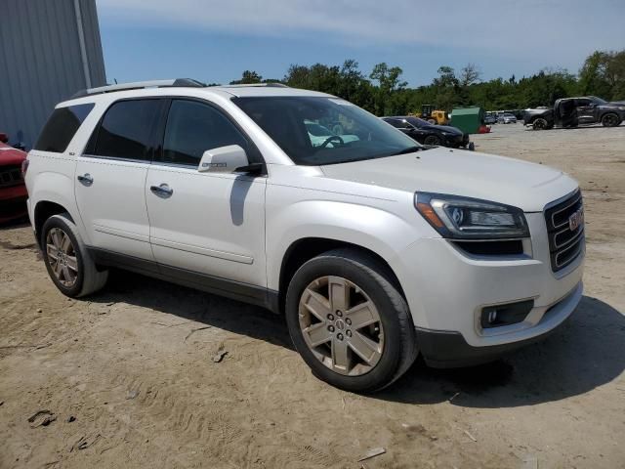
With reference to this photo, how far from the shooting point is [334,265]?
2.90 metres

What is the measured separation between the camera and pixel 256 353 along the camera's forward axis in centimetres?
364

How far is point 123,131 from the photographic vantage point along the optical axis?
418cm

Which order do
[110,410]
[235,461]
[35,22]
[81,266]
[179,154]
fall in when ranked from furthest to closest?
[35,22]
[81,266]
[179,154]
[110,410]
[235,461]

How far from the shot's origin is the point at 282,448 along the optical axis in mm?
2613

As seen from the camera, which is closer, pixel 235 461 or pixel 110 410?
pixel 235 461

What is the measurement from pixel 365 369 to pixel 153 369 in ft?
4.67

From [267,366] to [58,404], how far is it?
1240 millimetres

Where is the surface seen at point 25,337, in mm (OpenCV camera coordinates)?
(-2176, 782, 4039)

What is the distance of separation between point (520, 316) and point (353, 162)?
1332 millimetres

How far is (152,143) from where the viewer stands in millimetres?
3914

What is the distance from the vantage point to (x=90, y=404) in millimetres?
3068

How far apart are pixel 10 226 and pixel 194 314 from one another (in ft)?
17.8

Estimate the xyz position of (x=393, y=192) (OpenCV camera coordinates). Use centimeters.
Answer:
(41, -21, 274)

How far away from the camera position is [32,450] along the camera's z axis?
8.75 feet

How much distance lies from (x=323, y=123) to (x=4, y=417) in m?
2.72

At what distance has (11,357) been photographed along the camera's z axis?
3730 millimetres

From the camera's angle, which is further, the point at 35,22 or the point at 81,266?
the point at 35,22

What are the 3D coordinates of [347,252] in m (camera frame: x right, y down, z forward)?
(0.19, 0.10, 2.92)

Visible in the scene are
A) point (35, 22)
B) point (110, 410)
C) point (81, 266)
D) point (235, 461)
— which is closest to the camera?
point (235, 461)

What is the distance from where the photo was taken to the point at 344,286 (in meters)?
2.91

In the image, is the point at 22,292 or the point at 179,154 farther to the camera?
the point at 22,292

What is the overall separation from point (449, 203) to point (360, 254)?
0.55 m
